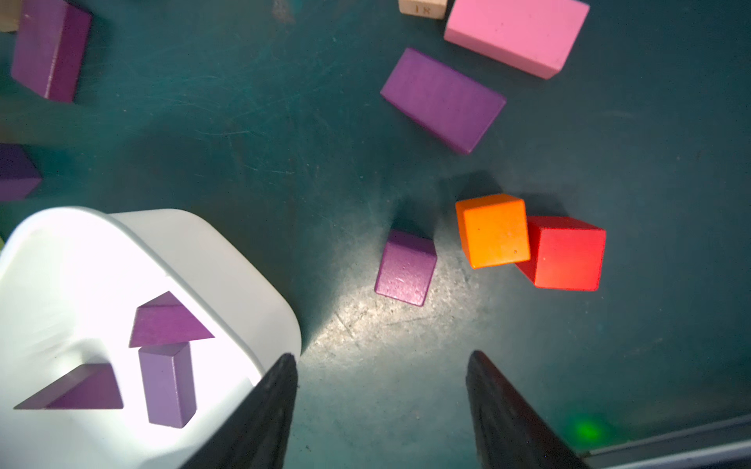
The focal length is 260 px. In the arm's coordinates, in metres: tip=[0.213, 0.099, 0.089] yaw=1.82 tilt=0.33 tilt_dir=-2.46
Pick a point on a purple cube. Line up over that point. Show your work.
Purple cube: pixel (439, 96)
Spot straight below the gripper: (390, 303)
Gap right in the image ~ 0.022 m
Gap up in the image ~ 0.103 m
Image right, in the arm's axes = (cos(yaw), sin(yaw)) = (cos(1.82), sin(1.82)) = (-0.247, 0.969)
Image up, in the arm's axes = (-sin(yaw), cos(yaw)) = (-0.969, -0.247)
Move = gap right * image right + gap up * image up = 0.022 * (-0.247, 0.969) + 0.103 * (-0.969, -0.247) = (-0.105, -0.004) m
New position = tip + move = (0.213, 0.099) + (-0.105, -0.004) = (0.108, 0.095) m
Distance to move = sqrt((-0.105)**2 + (-0.004)**2) = 0.105 m
Lined up before moving (within 0.02 m)? 0.105 >= 0.02, so no
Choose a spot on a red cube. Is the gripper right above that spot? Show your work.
Red cube: pixel (567, 243)
Spot straight below the gripper: (390, 303)
Gap right in the image ~ 0.086 m
Gap up in the image ~ 0.036 m
Image right, in the arm's axes = (cos(yaw), sin(yaw)) = (cos(1.82), sin(1.82)) = (-0.247, 0.969)
Image up, in the arm's axes = (-sin(yaw), cos(yaw)) = (-0.969, -0.247)
Move = gap right * image right + gap up * image up = 0.086 * (-0.247, 0.969) + 0.036 * (-0.969, -0.247) = (-0.056, 0.074) m
New position = tip + move = (0.213, 0.099) + (-0.056, 0.074) = (0.157, 0.173) m
Distance to move = sqrt((-0.056)**2 + 0.074**2) = 0.093 m
Lined up (within 0.02 m)? 0.093 >= 0.02, so no
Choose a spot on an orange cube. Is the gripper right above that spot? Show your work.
Orange cube: pixel (491, 217)
Spot straight below the gripper: (390, 303)
Gap right in the image ~ 0.049 m
Gap up in the image ~ 0.046 m
Image right, in the arm's axes = (cos(yaw), sin(yaw)) = (cos(1.82), sin(1.82)) = (-0.247, 0.969)
Image up, in the arm's axes = (-sin(yaw), cos(yaw)) = (-0.969, -0.247)
Move = gap right * image right + gap up * image up = 0.049 * (-0.247, 0.969) + 0.046 * (-0.969, -0.247) = (-0.057, 0.036) m
New position = tip + move = (0.213, 0.099) + (-0.057, 0.036) = (0.156, 0.135) m
Distance to move = sqrt((-0.057)**2 + 0.036**2) = 0.067 m
Lined up (within 0.02 m)? 0.067 >= 0.02, so no
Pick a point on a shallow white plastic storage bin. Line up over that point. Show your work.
Shallow white plastic storage bin: pixel (87, 262)
Spot straight below the gripper: (390, 303)
Gap right in the image ~ -0.197 m
Gap up in the image ~ 0.011 m
Image right, in the arm's axes = (cos(yaw), sin(yaw)) = (cos(1.82), sin(1.82)) = (-0.247, 0.969)
Image up, in the arm's axes = (-sin(yaw), cos(yaw)) = (-0.969, -0.247)
Move = gap right * image right + gap up * image up = -0.197 * (-0.247, 0.969) + 0.011 * (-0.969, -0.247) = (0.038, -0.194) m
New position = tip + move = (0.213, 0.099) + (0.038, -0.194) = (0.251, -0.095) m
Distance to move = sqrt(0.038**2 + (-0.194)**2) = 0.198 m
Lined up before moving (within 0.02 m)? 0.198 >= 0.02, so no
